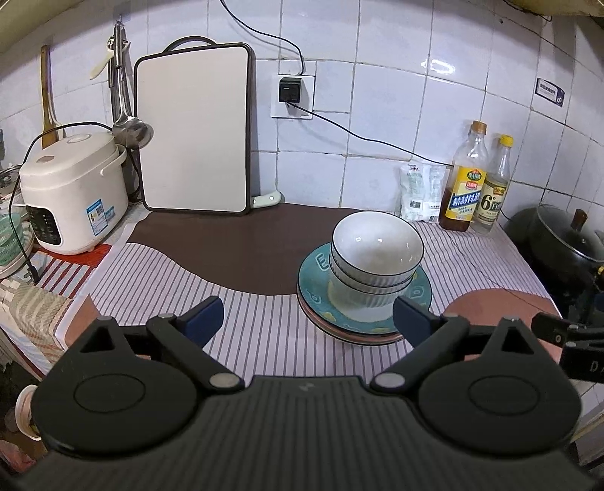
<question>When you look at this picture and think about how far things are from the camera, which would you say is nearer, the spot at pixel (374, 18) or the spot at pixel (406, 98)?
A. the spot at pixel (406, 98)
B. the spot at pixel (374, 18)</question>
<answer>B.</answer>
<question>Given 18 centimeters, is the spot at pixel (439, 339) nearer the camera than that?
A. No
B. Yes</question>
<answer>B.</answer>
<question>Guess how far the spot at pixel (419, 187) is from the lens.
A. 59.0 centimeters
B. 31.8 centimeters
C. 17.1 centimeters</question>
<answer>A.</answer>
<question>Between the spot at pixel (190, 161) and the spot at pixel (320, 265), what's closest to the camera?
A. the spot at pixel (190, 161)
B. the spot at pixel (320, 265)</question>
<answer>B.</answer>
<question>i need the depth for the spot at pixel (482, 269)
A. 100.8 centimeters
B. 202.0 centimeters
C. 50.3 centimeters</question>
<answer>C.</answer>
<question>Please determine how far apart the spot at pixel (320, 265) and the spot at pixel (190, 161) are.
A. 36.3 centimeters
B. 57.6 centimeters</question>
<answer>A.</answer>
